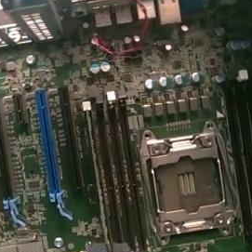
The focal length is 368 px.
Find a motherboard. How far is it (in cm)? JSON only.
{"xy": [74, 194], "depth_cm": 33.1}
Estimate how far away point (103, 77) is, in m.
0.330
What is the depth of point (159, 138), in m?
0.329
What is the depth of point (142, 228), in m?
0.326
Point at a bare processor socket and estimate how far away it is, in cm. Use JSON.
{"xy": [187, 182], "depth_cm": 32.7}
